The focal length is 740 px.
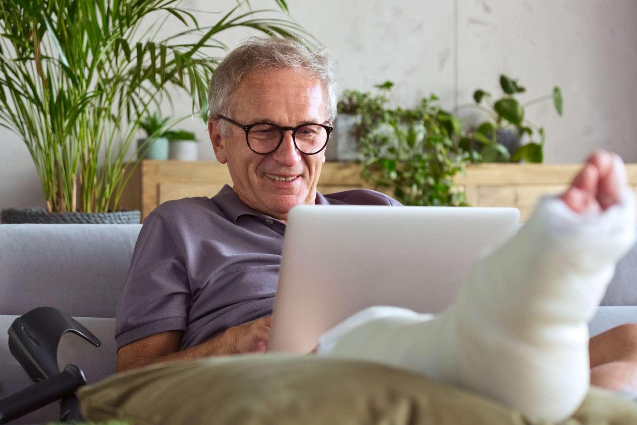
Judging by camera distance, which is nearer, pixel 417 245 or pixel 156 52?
pixel 417 245

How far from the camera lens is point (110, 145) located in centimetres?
230

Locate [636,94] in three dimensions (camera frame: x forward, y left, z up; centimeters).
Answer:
(409, -175, 65)

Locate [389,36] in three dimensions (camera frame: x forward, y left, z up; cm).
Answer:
(377, -36, 90)

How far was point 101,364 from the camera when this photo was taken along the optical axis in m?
1.51

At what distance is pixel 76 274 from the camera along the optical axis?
5.43 feet

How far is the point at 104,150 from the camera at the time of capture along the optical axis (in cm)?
341

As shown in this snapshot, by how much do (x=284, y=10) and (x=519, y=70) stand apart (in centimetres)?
129

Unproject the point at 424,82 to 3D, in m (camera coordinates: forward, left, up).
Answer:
(3.83, -0.55, 0.67)

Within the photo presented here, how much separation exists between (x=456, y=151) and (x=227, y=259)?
2.37m

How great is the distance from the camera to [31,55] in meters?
2.86

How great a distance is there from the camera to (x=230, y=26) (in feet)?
7.25

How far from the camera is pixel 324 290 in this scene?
0.96 meters

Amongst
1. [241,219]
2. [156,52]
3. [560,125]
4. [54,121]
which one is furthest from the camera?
[560,125]

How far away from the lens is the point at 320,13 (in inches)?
145

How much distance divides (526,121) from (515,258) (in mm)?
3544

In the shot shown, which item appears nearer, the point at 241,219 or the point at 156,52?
the point at 241,219

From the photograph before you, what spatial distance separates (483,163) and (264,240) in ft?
6.94

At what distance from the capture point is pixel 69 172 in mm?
2185

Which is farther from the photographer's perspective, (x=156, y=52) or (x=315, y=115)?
(x=156, y=52)

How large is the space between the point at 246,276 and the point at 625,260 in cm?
106

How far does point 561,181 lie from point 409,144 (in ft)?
2.48

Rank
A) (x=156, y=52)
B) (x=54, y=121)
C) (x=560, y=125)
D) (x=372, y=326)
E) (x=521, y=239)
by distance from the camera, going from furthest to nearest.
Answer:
(x=560, y=125) > (x=156, y=52) > (x=54, y=121) > (x=372, y=326) > (x=521, y=239)
